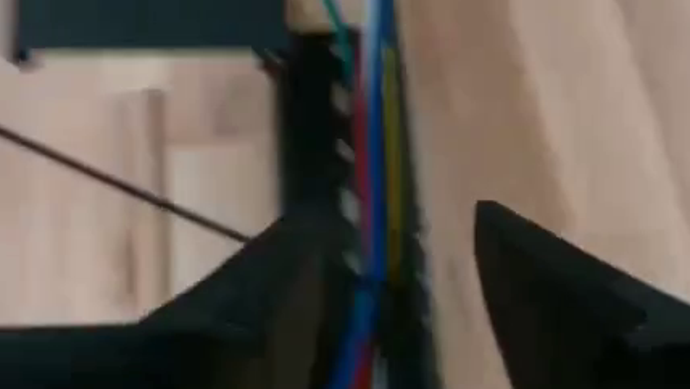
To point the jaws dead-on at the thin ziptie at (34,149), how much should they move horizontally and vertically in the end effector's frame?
left 17.1 cm; down 3.7 cm
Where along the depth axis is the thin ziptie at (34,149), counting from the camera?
25.6 cm
